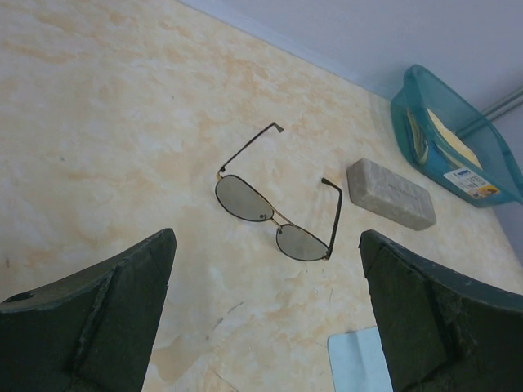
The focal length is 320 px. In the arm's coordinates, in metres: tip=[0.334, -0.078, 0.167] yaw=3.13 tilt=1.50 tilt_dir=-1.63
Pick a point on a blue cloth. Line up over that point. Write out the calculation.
Blue cloth: at (358, 365)
Going straight down, the gripper lands at: (170, 312)
Gap right in the picture ≈ 0.208 m
Gap up in the picture ≈ -0.023 m
Picture right, in the arm's axes = (cos(yaw), sin(yaw)) = (cos(3.13), sin(3.13)) = (-1.000, 0.012)
Picture up, in the arm's axes = (-sin(yaw), cos(yaw)) = (-0.012, -1.000)
Move = gap right × picture right + gap up × picture up = 0.208 × (-1.000, 0.012) + (-0.023) × (-0.012, -1.000) = (-0.208, 0.025) m
New position = tip + move = (0.334, -0.078) + (-0.208, 0.025) = (0.126, -0.053) m
Length of the move = √((-0.208)² + 0.025²) = 0.209 m
Already lined up (within 0.02 m)? 0.209 ≥ 0.02, so no
